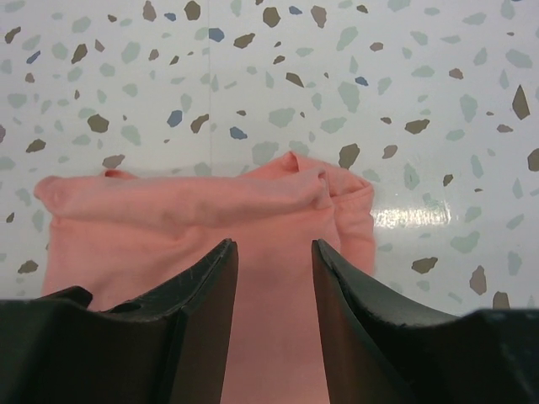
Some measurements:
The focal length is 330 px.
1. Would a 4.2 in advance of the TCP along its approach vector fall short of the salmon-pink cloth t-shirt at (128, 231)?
no
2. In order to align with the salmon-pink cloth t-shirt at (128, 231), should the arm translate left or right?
left
